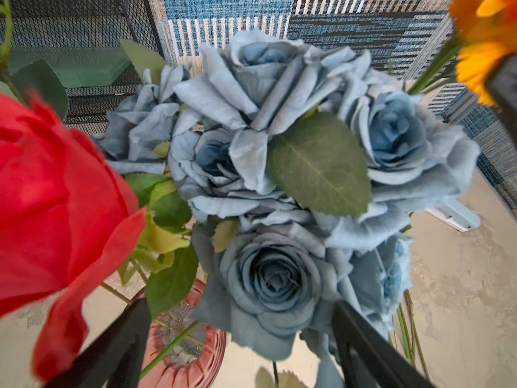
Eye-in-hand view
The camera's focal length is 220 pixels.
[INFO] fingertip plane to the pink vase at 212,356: 46 mm
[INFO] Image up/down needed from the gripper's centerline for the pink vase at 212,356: Down
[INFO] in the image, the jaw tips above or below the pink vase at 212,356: Above
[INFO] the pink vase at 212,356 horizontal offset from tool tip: 31 mm to the left
